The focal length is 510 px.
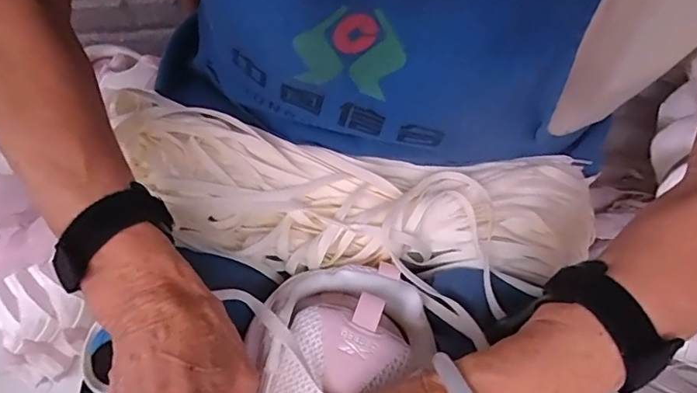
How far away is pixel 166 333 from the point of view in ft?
0.806

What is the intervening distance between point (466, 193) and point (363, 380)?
16.1 cm

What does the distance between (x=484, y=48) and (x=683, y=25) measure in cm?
9.5

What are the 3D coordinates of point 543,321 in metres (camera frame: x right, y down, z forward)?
(0.098, 0.062, 0.256)

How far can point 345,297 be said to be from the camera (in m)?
0.350

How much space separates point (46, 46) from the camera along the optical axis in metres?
0.276

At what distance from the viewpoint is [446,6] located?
269 mm

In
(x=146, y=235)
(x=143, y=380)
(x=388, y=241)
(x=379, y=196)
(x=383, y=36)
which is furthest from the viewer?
(x=379, y=196)

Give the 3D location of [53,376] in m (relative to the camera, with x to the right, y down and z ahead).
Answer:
(-0.400, 0.244, 0.697)

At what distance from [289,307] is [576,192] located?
0.847 ft

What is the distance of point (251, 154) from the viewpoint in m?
0.372

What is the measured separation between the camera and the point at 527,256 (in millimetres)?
369

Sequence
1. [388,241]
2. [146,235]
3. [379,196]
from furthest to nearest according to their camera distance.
[379,196]
[388,241]
[146,235]

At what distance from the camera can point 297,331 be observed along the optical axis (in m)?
0.301

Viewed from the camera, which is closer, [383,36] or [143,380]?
[143,380]

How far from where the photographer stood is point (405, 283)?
343mm

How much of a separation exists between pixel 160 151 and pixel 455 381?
9.97 inches

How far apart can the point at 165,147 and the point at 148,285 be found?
5.53 inches

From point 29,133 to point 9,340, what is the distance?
493 mm

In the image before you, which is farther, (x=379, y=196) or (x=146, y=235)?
(x=379, y=196)

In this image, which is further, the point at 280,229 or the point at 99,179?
the point at 280,229

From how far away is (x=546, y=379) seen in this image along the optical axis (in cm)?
23.8

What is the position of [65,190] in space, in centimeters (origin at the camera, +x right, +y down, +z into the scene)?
(-14.6, -0.3, 26.4)
